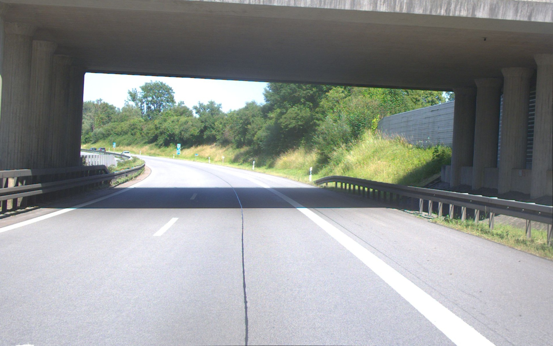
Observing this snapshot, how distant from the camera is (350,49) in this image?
103ft

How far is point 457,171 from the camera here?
1721 inches

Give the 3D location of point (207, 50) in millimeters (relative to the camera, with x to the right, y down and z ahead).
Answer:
(-2293, -4007, 33615)

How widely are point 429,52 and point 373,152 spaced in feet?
137

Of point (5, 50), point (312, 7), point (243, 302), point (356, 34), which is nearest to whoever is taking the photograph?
point (243, 302)

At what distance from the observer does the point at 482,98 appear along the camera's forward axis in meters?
41.3

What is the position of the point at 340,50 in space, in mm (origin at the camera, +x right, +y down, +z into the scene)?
(2100, -3800, 31719)

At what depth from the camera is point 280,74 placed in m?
40.0

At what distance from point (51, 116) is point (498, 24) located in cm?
1549

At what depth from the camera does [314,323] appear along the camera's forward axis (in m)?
9.31

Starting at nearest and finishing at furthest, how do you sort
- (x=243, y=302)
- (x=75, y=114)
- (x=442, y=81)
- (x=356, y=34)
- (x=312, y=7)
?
(x=243, y=302) → (x=312, y=7) → (x=356, y=34) → (x=75, y=114) → (x=442, y=81)

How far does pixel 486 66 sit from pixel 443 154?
1447 centimetres

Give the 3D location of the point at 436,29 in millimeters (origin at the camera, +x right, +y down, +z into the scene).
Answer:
(4355, -3736, 26585)

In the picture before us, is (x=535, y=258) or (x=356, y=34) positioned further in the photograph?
(x=356, y=34)

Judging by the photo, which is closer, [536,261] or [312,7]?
[536,261]

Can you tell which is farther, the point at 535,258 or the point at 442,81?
the point at 442,81

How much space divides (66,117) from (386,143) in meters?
38.7

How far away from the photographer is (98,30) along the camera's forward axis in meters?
30.2

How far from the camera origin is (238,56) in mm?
34632

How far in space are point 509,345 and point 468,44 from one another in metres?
21.7

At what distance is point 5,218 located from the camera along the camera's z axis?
978 inches

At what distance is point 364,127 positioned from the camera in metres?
79.5

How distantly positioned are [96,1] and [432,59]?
12705 mm
